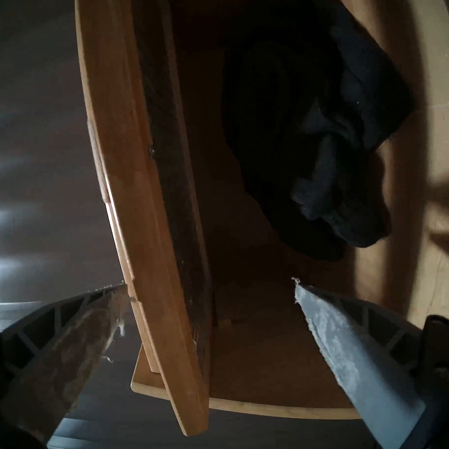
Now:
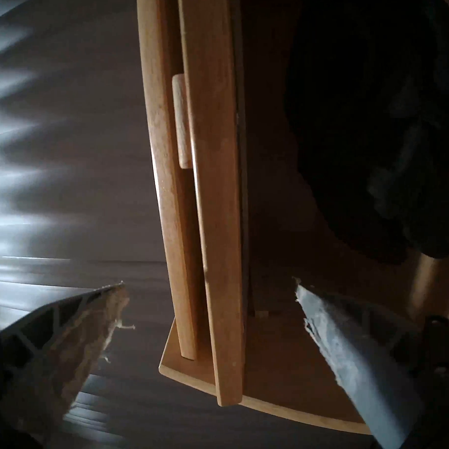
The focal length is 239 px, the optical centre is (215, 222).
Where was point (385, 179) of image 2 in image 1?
[305, 187]
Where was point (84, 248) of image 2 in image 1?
[55, 287]
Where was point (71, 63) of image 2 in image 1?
[29, 104]
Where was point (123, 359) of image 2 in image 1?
[108, 399]
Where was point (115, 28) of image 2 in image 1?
[70, 68]
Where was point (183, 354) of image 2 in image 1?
[152, 370]
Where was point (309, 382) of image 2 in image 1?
[272, 379]
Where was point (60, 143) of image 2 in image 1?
[22, 183]
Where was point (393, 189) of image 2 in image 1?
[312, 195]
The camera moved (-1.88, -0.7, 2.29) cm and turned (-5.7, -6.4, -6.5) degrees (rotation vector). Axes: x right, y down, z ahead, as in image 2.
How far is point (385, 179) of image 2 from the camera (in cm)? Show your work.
In image 1: (305, 187)
Lens distortion: too large to triangulate
Depth by eye ~ 14.4 cm
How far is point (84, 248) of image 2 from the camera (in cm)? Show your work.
In image 1: (55, 287)
Lens distortion: too large to triangulate
Depth by eye ~ 110.7 cm
